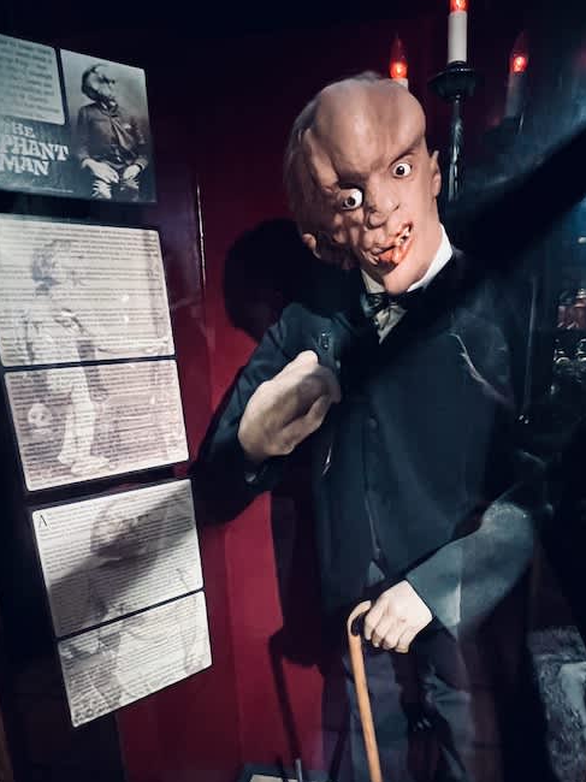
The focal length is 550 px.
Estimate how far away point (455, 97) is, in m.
1.222
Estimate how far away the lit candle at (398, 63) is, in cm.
126.9
